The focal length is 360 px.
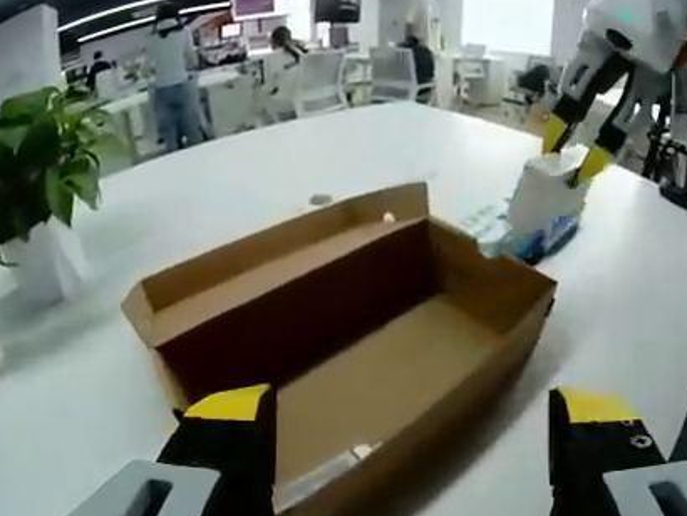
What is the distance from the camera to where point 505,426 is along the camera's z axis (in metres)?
0.248

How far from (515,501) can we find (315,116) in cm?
114.8

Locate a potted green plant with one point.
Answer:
[12,173]

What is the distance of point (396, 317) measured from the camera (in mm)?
363

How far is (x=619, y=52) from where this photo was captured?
17.3 centimetres

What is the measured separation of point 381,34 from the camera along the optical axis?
226.02 inches

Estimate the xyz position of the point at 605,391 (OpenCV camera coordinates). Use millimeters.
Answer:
(238, 130, 249)

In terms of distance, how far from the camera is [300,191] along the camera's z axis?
635 millimetres

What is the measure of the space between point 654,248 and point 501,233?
1.050 ft

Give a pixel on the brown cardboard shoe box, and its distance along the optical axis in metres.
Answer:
[356, 339], 0.343 metres

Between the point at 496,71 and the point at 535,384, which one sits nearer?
the point at 535,384

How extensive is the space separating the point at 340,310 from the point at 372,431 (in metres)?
0.118

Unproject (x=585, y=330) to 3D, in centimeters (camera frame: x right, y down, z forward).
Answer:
(25.5, 8.2, 31.2)

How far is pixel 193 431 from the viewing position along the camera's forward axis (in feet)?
0.286

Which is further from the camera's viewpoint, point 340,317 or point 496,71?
point 496,71

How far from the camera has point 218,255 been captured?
1.315ft

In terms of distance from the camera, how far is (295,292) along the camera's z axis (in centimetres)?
29.6

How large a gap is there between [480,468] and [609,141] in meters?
0.279

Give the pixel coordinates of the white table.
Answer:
[36, 441]

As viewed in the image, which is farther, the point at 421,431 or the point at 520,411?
the point at 520,411
